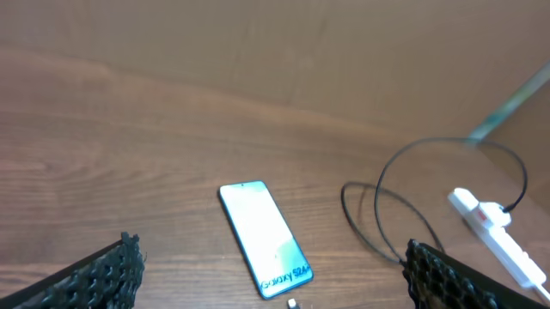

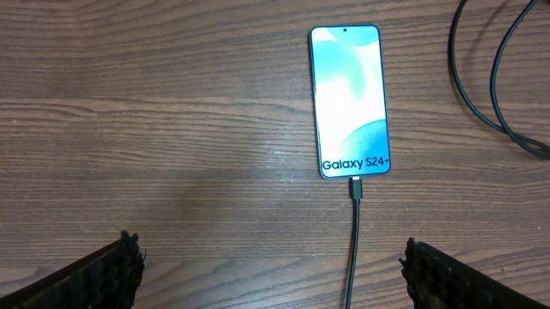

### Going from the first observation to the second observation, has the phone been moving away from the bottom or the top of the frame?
the bottom

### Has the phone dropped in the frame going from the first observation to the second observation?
no

